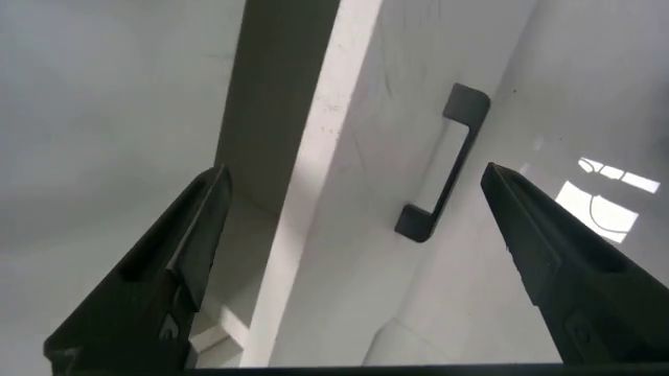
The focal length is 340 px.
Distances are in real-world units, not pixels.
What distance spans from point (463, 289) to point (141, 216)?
246mm

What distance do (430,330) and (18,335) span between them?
0.277 m

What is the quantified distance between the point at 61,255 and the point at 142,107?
0.217 ft

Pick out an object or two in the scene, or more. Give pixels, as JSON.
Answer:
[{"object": "black handle", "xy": [469, 108]}]

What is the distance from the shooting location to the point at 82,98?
0.384ft

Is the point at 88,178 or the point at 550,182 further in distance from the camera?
the point at 550,182

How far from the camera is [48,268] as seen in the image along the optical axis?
133 mm

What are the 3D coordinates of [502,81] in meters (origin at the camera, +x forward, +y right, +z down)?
(0.256, 0.128, -0.081)

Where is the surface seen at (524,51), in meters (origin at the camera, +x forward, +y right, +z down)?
(0.245, 0.138, -0.099)

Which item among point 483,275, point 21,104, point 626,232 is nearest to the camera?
point 21,104

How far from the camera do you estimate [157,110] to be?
138mm

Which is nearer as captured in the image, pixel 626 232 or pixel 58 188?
pixel 58 188

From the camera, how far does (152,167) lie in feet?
0.482

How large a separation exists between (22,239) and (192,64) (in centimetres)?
8.9

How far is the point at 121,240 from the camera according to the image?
0.495 ft

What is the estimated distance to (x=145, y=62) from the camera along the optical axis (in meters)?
0.127

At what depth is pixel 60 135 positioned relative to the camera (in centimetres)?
11.7

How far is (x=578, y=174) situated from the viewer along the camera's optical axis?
9.22 inches
